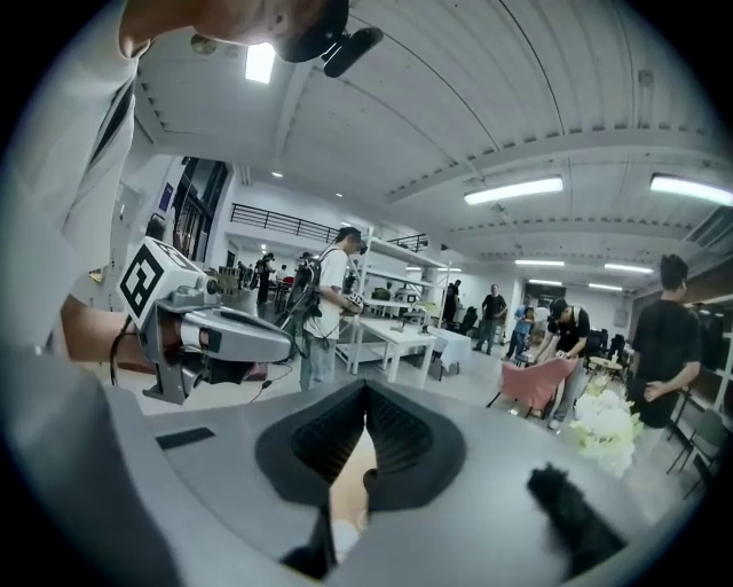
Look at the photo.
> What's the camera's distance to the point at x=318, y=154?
200.2 cm
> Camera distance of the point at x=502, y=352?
424.8 cm
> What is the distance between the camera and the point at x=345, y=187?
263.0 cm
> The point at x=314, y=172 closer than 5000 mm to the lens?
yes
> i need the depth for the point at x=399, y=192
268.8 cm
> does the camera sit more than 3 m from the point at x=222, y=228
yes
